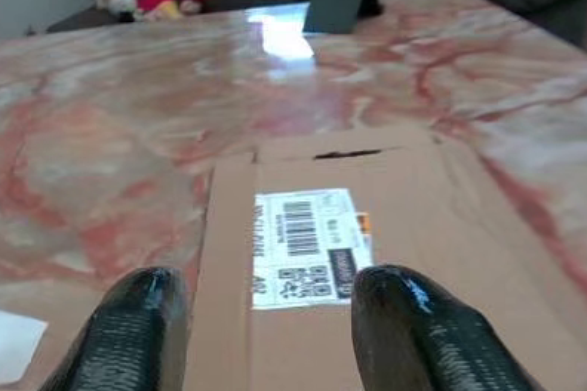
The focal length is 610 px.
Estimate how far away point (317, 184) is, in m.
0.32
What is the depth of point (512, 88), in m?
0.45
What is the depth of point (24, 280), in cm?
29.8
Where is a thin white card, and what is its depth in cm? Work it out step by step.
Location: (312, 248)
Opposite edges: (254, 252), (368, 243)
Size in pixels = √((368 − 254)² + (252 − 243)²) = 114 px
Physical size ≈ 5.0 cm
Distance = focal length × physical size ÷ size in pixels = 610 × 5.0 ÷ 114 = 26.8 cm
